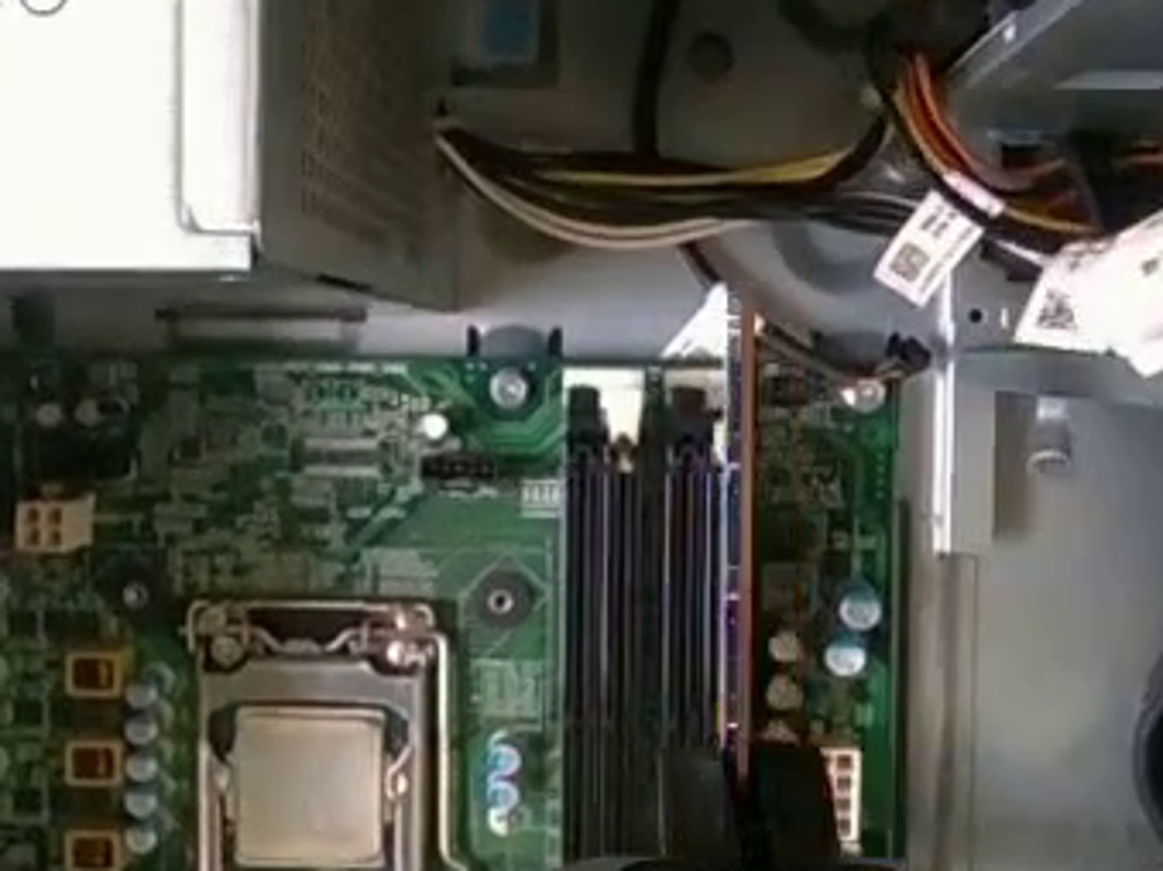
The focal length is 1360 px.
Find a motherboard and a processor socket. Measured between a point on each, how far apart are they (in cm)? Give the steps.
Motherboard: pixel (156, 656), depth ≈ 27.6 cm
Processor socket: pixel (324, 697), depth ≈ 27.4 cm
Offset in the image plane ≈ 3.6 cm
Depth offset = 27.6 − 27.4 = 0.2 cm
Straight-line distance = √(offset in the image plane² + depth offset²) = √(3.6² + 0.2²) = 3.6 cm
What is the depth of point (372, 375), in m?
0.277
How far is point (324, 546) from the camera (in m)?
0.277
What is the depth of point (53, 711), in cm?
27.7
